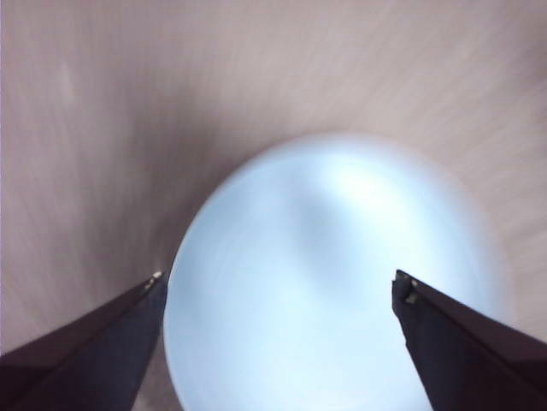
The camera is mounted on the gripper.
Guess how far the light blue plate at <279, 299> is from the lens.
Depth: 10.3in.
